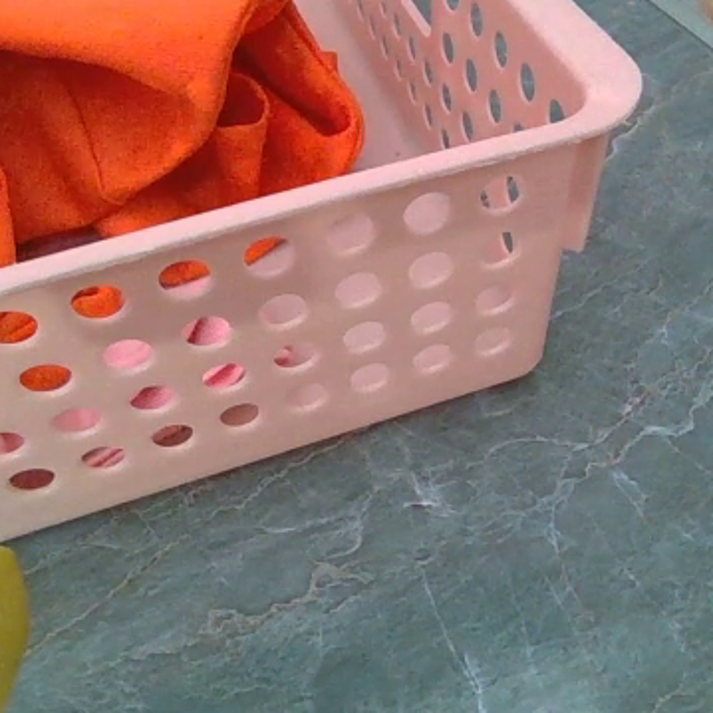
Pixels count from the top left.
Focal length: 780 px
fingertip plane to the orange t-shirt at (24,58): 14 cm
